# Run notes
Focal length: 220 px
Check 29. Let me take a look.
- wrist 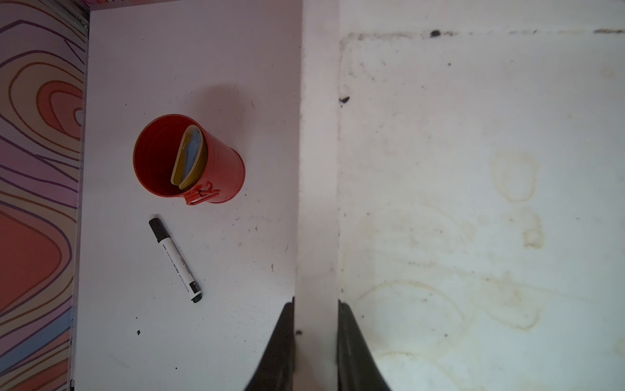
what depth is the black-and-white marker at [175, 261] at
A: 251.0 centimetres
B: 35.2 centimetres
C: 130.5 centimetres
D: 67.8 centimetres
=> B
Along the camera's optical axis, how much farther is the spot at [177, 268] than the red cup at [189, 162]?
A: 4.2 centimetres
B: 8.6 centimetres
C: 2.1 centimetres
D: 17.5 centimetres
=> B
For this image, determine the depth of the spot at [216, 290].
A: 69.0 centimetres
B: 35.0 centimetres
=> B
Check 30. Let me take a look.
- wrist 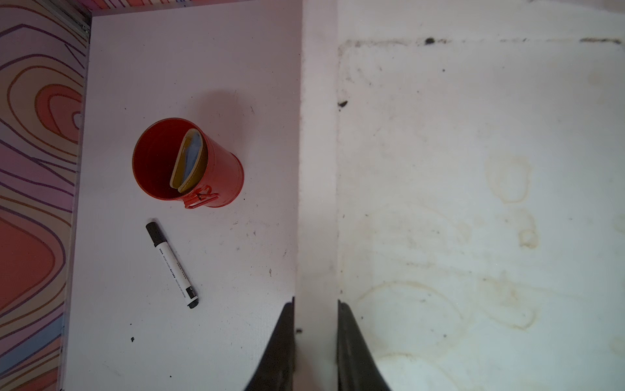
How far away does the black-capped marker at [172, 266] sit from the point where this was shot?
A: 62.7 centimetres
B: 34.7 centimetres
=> B
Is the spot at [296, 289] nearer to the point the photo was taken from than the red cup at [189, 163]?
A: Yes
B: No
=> A
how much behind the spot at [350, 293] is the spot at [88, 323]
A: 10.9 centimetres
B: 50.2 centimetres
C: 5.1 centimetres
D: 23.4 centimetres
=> D
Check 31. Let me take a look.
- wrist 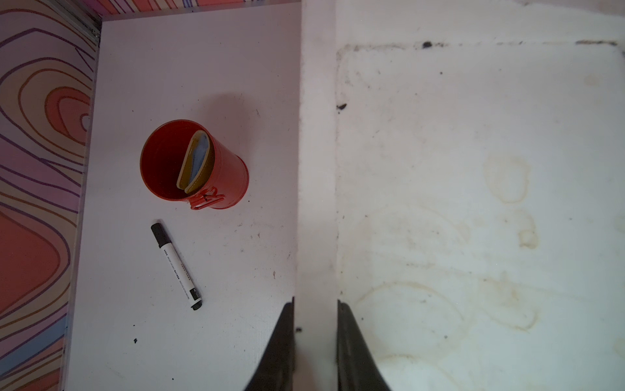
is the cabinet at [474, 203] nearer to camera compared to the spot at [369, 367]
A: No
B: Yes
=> A
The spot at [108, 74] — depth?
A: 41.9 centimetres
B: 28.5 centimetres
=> A
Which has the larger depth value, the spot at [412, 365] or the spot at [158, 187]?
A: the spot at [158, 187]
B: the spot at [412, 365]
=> A
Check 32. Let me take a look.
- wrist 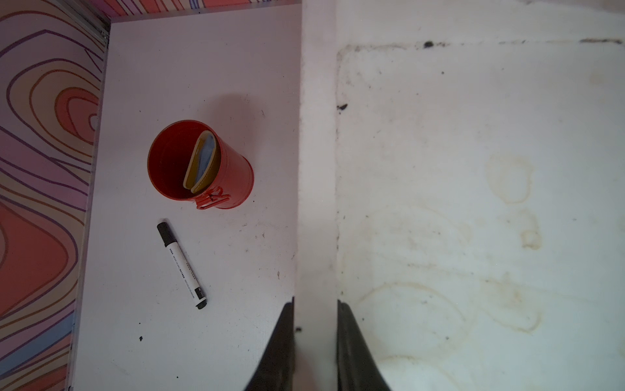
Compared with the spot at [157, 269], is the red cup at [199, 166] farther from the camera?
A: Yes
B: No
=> B
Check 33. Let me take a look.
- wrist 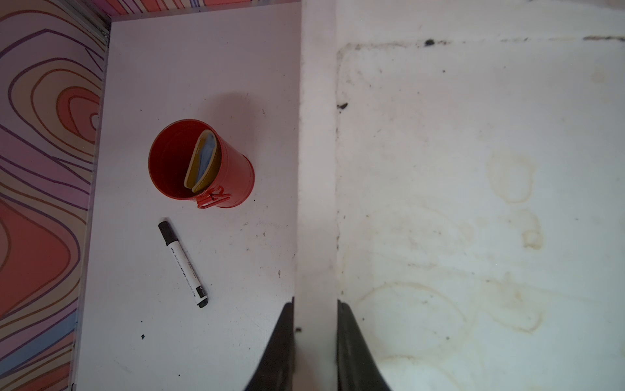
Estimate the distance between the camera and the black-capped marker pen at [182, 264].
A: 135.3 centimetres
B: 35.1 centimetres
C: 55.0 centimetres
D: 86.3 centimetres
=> B
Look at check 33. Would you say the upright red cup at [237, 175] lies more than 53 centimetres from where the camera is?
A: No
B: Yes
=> A
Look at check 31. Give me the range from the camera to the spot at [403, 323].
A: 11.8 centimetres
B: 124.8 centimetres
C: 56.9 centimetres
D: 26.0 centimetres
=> A
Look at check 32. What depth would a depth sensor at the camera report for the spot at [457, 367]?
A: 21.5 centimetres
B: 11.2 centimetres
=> B
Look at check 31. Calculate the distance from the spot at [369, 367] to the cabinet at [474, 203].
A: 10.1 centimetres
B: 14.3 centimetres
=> A
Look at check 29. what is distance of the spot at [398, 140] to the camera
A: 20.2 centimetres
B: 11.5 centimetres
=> B
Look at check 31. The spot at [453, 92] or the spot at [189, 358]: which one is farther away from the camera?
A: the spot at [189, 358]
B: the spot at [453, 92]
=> A
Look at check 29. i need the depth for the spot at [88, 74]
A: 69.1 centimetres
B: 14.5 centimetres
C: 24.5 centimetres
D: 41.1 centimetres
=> D
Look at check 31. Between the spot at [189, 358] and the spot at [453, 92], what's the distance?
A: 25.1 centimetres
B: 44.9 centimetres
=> B
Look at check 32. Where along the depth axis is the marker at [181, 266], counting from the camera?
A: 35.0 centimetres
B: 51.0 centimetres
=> A
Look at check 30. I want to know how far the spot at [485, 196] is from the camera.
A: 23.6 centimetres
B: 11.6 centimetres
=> B
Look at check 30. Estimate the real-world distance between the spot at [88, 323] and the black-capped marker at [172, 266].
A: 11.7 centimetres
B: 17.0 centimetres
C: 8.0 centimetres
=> B
